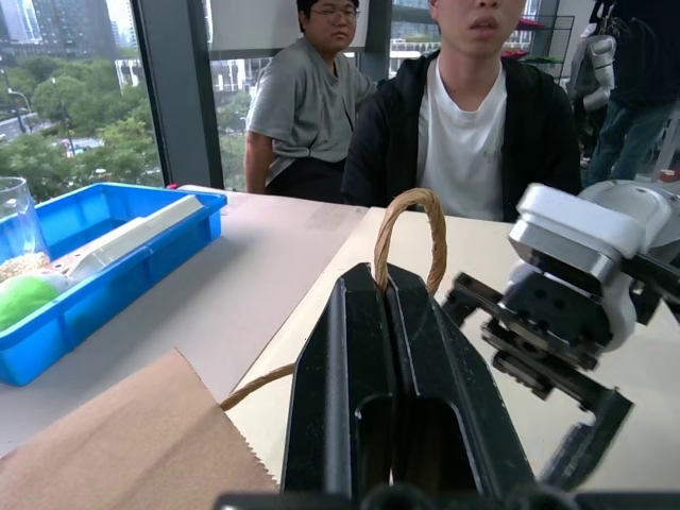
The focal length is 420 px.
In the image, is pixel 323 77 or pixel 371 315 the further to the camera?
pixel 323 77

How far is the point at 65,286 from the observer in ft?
1.289

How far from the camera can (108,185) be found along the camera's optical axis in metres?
0.630

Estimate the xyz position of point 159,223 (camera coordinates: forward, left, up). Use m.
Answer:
(0.495, 0.208, 0.041)

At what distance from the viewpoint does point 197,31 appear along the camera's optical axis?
3.634 feet

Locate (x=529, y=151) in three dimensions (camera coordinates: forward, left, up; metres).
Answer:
(0.838, -0.388, 0.215)

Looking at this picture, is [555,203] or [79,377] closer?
[555,203]

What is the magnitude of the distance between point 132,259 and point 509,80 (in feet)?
2.520

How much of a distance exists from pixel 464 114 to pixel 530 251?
733 mm

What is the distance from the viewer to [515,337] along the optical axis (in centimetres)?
21.2

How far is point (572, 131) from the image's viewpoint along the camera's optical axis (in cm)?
84.8

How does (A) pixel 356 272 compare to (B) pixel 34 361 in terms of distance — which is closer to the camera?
(A) pixel 356 272

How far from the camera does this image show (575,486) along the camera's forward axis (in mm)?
171

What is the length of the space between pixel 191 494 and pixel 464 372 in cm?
11.2

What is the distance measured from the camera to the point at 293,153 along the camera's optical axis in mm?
1318

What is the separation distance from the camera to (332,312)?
0.076 meters

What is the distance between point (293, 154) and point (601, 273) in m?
1.223

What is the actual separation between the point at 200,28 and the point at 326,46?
36.8 centimetres

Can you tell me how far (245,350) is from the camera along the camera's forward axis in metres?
0.388

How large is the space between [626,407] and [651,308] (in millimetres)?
51

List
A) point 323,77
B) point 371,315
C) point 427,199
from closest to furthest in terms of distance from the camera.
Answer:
1. point 371,315
2. point 427,199
3. point 323,77

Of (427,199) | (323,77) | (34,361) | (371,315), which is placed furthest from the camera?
(323,77)

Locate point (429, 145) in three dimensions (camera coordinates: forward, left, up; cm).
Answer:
(86.6, -19.2, 23.3)
